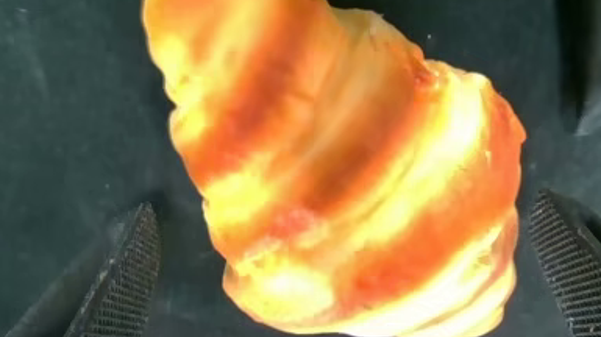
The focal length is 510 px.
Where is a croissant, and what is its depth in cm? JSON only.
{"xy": [337, 155], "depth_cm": 9.9}
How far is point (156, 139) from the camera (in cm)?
12.8
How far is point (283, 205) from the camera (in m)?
0.10
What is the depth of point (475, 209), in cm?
10.9
